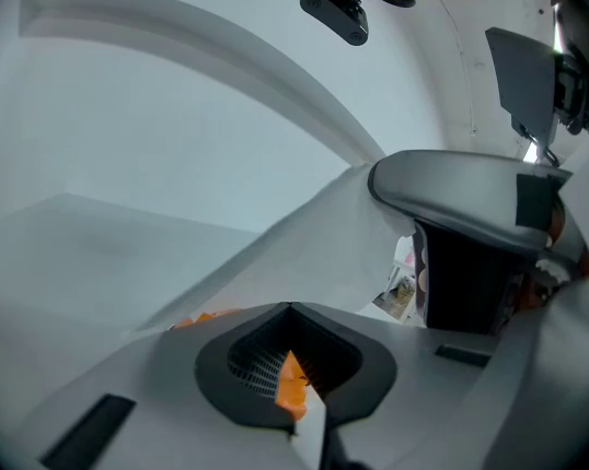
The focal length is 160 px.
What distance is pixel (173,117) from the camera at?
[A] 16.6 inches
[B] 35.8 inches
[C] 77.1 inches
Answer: [A] 16.6 inches
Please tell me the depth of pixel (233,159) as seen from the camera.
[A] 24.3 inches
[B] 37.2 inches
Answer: [A] 24.3 inches
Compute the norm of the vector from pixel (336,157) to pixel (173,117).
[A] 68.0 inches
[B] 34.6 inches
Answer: [B] 34.6 inches
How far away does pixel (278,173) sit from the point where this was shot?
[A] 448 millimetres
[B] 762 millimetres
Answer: [B] 762 millimetres
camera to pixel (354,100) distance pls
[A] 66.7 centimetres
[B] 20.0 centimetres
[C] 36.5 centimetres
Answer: [A] 66.7 centimetres
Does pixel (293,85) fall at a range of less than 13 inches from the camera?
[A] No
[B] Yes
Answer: [A] No
